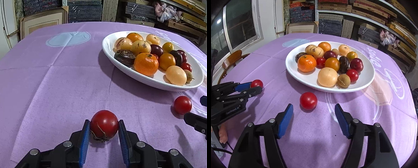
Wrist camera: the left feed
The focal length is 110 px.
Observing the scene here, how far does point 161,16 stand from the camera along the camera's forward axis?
3.263 ft

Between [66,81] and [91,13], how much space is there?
123.4 cm

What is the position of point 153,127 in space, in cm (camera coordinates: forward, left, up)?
(13.6, -6.9, -5.8)

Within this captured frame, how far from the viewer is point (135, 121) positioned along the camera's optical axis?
143 mm

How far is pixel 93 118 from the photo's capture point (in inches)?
4.29

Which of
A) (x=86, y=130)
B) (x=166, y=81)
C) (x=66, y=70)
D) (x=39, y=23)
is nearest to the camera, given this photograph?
(x=86, y=130)

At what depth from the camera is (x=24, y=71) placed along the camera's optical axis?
0.718 feet

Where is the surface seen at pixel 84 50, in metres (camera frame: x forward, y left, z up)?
(0.288, 0.050, 0.089)

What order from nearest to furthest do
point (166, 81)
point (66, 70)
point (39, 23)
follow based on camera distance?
point (166, 81) → point (66, 70) → point (39, 23)

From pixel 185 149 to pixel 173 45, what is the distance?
307 mm

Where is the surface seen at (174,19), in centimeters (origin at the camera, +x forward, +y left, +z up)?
(98.1, -83.6, 79.9)

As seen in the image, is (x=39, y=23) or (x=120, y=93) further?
(x=39, y=23)

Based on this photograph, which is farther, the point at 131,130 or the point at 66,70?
the point at 66,70

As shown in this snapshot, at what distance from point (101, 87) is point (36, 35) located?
0.474 meters

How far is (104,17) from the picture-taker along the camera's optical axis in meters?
1.163

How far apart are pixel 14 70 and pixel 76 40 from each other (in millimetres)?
214

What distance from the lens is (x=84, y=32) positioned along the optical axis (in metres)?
0.410

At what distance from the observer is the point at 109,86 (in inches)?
7.45

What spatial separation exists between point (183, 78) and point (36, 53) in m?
0.375

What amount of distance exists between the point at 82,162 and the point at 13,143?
0.122 m

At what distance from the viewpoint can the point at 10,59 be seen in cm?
27.4

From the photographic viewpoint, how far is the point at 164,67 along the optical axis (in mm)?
212

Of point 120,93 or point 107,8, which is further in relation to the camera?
point 107,8
